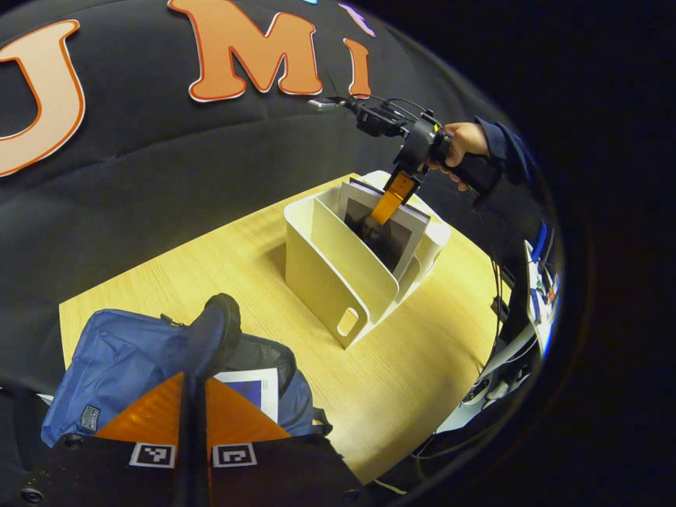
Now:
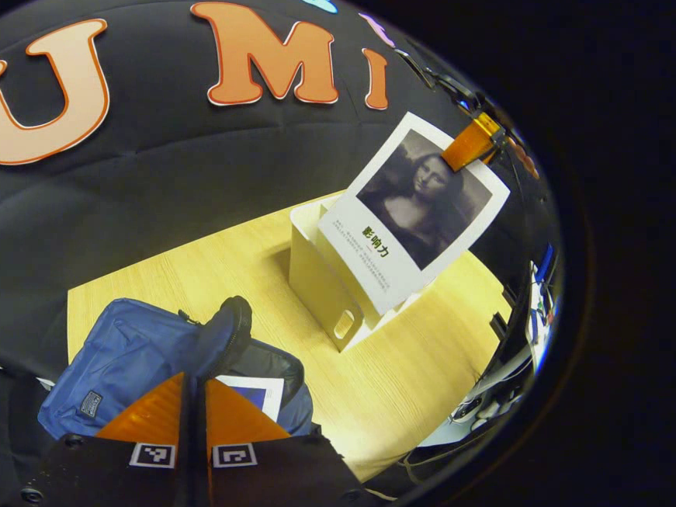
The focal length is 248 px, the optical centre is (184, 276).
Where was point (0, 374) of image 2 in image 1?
[1, 395]
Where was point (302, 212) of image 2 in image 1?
[295, 208]
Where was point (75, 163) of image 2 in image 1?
[54, 172]
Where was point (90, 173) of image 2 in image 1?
[70, 181]
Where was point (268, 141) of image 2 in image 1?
[253, 136]
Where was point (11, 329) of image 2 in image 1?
[5, 348]
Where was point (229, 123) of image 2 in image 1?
[213, 120]
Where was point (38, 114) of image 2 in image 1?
[10, 123]
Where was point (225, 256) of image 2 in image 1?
[217, 258]
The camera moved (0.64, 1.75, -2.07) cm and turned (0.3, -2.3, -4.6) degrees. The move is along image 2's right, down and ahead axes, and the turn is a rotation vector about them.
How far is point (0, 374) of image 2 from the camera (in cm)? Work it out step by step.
Same point in image 1: (1, 395)
Lens distortion: too large to triangulate
Estimated depth ≈ 48.3 cm
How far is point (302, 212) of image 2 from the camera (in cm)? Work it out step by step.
Same point in image 1: (295, 208)
Lens distortion: too large to triangulate
Estimated depth ≈ 40.6 cm
